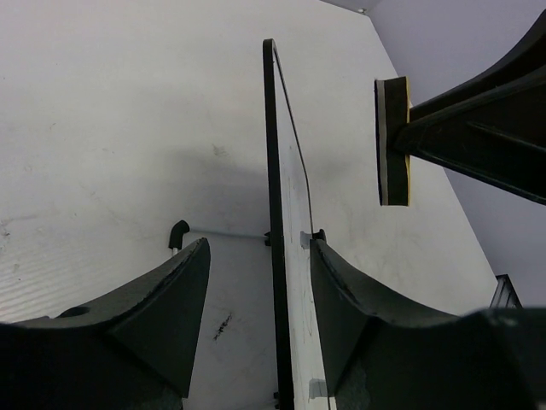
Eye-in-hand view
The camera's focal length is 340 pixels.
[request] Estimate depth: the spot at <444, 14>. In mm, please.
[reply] From where the picture was taken, the spot at <444, 14> is about 743mm away.
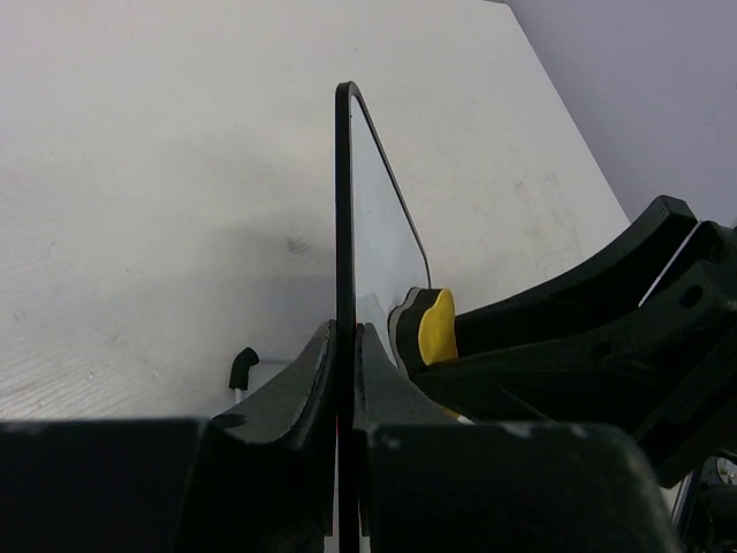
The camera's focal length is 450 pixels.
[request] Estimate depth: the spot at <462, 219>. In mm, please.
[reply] From where the picture was taken, the spot at <462, 219> is about 463mm away.
